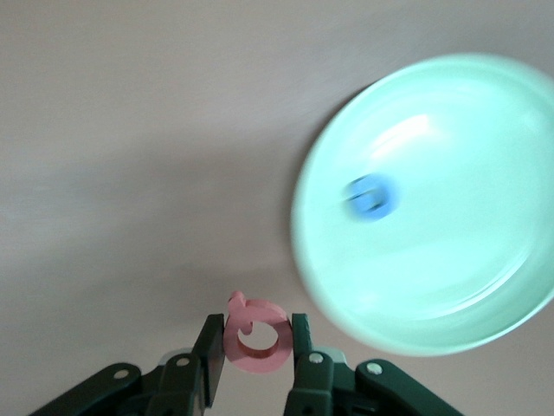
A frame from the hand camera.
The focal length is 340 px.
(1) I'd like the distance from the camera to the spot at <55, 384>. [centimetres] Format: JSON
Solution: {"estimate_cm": 25.8}
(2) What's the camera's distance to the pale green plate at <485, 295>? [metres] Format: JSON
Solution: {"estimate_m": 0.244}
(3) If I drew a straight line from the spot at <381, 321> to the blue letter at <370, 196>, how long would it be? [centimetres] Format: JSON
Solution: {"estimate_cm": 9.2}
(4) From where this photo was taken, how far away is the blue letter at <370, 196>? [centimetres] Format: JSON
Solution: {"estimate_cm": 22.7}
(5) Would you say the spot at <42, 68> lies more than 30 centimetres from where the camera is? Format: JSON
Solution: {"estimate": false}
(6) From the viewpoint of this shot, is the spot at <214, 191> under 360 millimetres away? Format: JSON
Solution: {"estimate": true}
